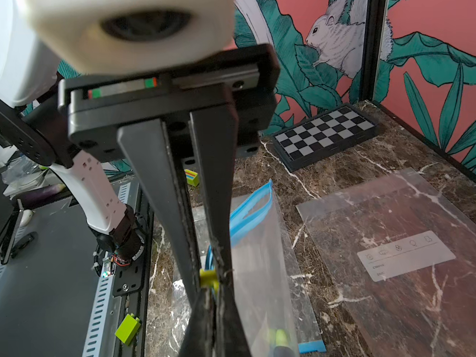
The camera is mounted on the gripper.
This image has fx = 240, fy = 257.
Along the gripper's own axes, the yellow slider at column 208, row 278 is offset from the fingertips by 0.002 m left, 0.001 m up and 0.007 m forward.
